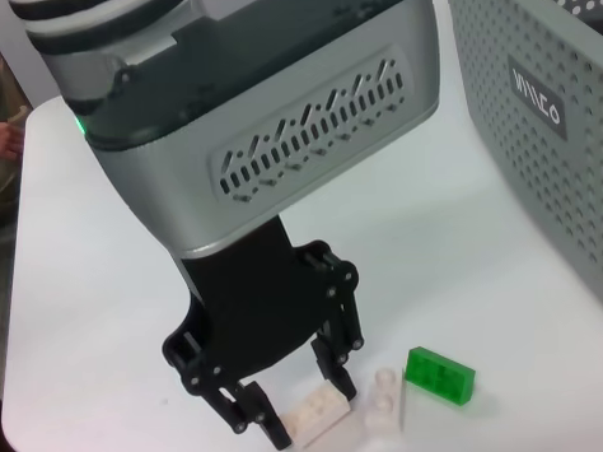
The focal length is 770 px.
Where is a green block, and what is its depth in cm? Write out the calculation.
Position in the image: (430, 371)
Edges: (408, 362), (472, 390)
Apparent size = sqrt((472 - 408)**2 + (390 - 362)**2) = 70 px
Physical size ~ 3.3 cm
Distance from the camera = focal length * physical size / apparent size = 770 * 3.3 / 70 = 36.3 cm
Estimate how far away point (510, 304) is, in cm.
39.7
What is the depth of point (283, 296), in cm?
29.5
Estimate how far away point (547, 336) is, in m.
0.376
